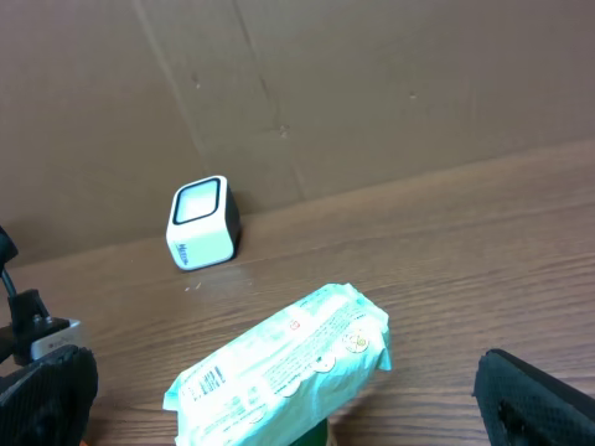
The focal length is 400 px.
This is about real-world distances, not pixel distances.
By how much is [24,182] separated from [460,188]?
2.507 ft

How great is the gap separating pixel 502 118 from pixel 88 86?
2.021 ft

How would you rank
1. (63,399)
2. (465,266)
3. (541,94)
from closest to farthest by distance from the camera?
1. (63,399)
2. (465,266)
3. (541,94)

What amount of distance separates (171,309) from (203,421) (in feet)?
1.046

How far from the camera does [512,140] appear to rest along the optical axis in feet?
1.820

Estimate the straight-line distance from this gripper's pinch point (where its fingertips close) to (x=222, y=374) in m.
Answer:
0.131

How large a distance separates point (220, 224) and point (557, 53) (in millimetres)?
472

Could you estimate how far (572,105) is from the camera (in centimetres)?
52.2

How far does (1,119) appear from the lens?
68.4 centimetres

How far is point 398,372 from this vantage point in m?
0.307

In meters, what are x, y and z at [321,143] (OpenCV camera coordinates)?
(0.036, -0.120, 0.603)

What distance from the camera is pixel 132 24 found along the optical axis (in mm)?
564

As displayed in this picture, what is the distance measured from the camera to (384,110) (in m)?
0.564

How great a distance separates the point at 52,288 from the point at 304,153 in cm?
48.9

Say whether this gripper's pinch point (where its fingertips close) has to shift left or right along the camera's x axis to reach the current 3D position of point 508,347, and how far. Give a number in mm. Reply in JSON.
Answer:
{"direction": "right", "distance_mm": 156}

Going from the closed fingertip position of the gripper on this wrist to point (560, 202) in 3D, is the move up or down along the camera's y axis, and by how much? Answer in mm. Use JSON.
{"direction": "up", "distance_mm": 56}

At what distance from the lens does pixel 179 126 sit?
630 millimetres

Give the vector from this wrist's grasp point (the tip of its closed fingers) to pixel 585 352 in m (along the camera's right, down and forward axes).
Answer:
(0.196, 0.052, 0.178)

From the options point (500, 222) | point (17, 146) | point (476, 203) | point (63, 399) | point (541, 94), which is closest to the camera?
point (63, 399)

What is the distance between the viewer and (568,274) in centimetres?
33.8

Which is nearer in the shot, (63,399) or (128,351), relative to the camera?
(63,399)

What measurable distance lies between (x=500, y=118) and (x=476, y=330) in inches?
13.54

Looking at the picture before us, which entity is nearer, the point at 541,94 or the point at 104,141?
the point at 541,94

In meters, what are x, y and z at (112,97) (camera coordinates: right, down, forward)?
(-0.294, -0.199, 0.626)

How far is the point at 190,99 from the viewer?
605mm

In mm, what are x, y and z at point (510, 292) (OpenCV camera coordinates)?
(178, 59, 340)

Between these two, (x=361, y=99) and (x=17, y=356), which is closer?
(x=17, y=356)
